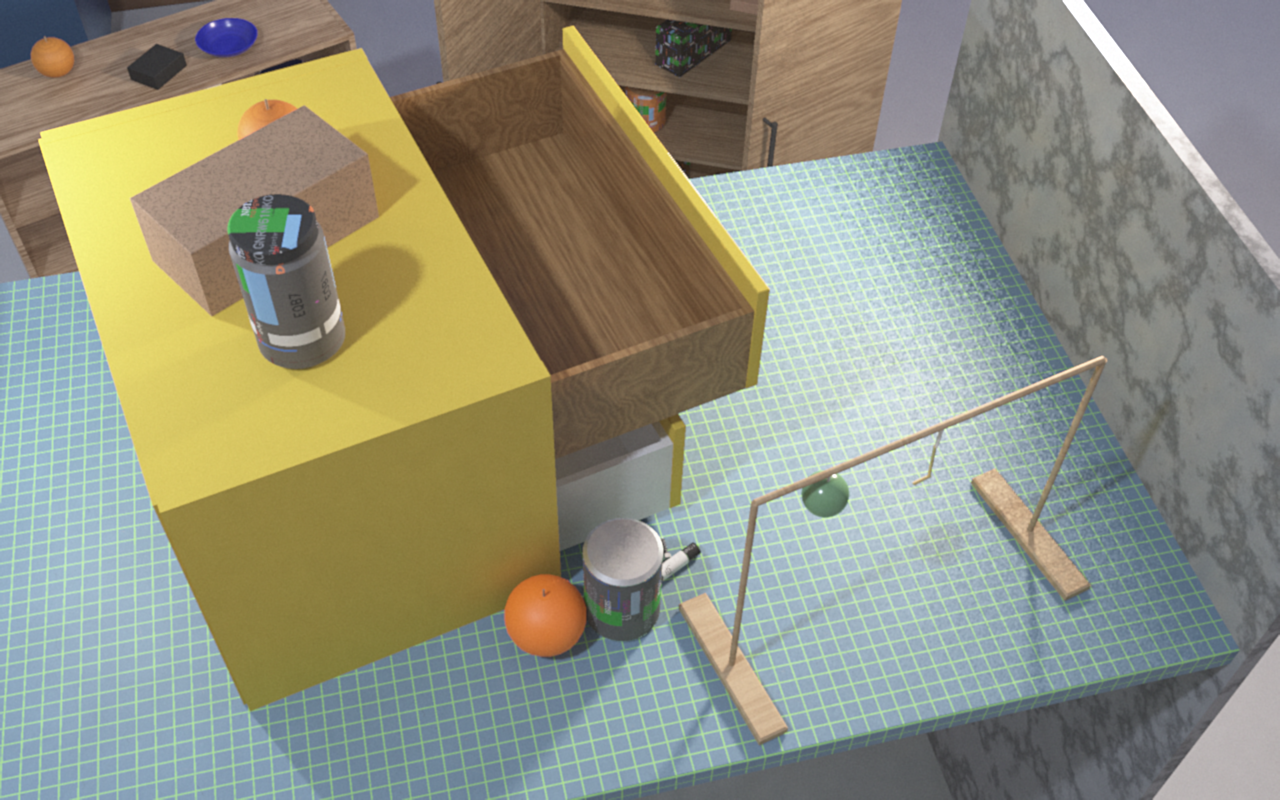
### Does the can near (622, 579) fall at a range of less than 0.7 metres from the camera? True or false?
False

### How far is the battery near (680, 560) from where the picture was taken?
1.35 metres

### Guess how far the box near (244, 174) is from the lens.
1.13 metres

